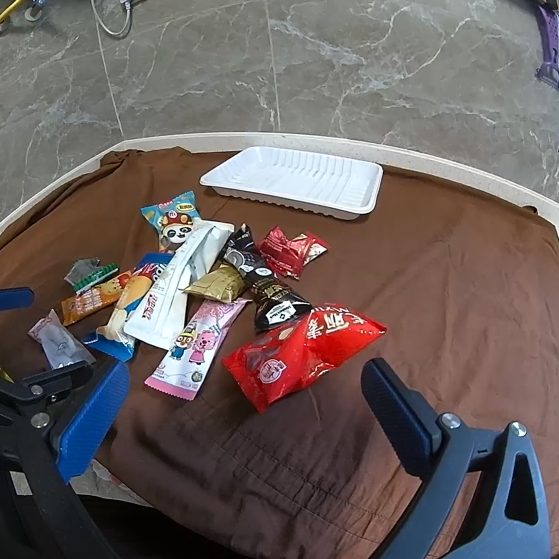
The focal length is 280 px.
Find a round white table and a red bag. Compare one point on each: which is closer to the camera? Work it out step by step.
Round white table: at (89, 167), depth ≈ 59.6 cm
Red bag: at (303, 355), depth ≈ 19.4 cm
Comparison: 19.4 < 59.6
Closer to the camera: red bag
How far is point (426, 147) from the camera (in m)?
0.40
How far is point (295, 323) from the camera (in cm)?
22.1
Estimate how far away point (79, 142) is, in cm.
55.5
